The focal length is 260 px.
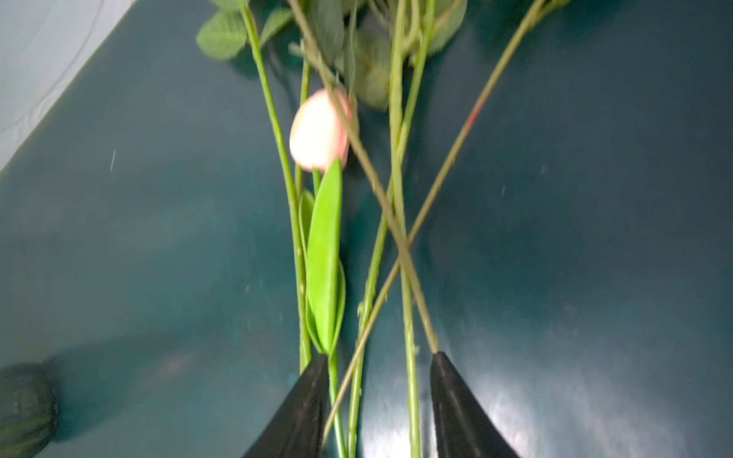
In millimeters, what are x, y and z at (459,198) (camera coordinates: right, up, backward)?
(49, 14, -144)

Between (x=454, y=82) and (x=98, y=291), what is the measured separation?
40.0 cm

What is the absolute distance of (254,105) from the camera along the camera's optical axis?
8.10 inches

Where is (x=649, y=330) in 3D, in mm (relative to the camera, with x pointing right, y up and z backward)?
(122, -43, -112)

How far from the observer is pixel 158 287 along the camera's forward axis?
0.797 ft

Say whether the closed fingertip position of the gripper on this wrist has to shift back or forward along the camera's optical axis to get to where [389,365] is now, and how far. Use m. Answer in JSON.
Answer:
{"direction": "forward", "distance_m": 0.060}

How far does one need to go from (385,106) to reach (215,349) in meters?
0.220

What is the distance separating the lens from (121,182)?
27.4 centimetres

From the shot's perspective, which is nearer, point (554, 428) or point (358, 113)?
point (554, 428)

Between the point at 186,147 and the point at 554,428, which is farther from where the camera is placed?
the point at 186,147

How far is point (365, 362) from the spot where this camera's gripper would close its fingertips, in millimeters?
72

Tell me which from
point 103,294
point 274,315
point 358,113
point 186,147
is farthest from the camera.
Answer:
point 103,294

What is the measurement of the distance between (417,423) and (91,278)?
0.375 meters

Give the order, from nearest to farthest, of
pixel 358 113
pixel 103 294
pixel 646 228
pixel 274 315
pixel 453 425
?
pixel 453 425
pixel 646 228
pixel 358 113
pixel 274 315
pixel 103 294

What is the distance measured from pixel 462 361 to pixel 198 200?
23.7 cm

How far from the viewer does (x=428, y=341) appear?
0.144 m

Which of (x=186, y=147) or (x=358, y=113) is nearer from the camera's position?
(x=358, y=113)

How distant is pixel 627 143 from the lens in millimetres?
118

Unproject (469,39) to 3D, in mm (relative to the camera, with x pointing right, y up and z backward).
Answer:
(55, 98, -145)

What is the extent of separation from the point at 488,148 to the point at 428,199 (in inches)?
1.57

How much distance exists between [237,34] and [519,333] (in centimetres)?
26.3

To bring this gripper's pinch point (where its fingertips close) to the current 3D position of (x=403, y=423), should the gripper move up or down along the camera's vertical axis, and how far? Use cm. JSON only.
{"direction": "down", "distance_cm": 5.8}

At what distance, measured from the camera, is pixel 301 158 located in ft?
0.491

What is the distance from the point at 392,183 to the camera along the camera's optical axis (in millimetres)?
148

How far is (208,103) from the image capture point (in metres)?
0.227

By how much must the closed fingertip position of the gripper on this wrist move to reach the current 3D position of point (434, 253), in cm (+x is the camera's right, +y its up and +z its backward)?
(3.5, 3.5, -5.3)

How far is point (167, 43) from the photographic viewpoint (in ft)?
0.834
